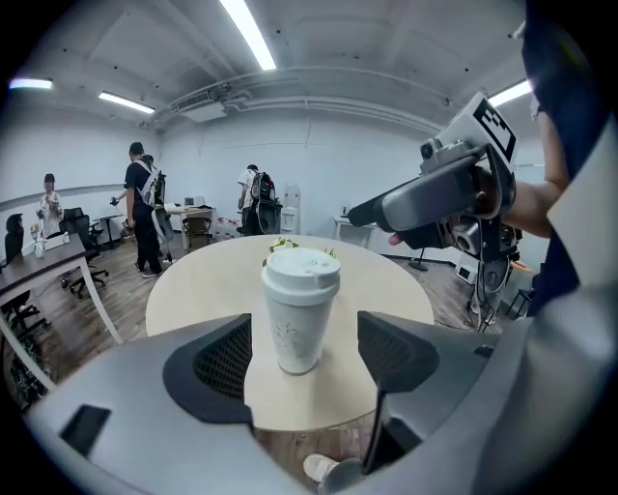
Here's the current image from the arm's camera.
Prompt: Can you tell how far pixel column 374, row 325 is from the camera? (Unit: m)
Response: About 0.069 m

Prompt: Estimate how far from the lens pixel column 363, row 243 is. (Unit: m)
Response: About 2.928 m

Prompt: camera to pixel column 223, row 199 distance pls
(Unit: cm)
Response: About 291.5 cm

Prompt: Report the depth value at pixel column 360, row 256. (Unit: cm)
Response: About 71.7 cm

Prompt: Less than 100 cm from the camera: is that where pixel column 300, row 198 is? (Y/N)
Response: N

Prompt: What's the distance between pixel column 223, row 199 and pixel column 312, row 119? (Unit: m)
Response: About 2.558 m

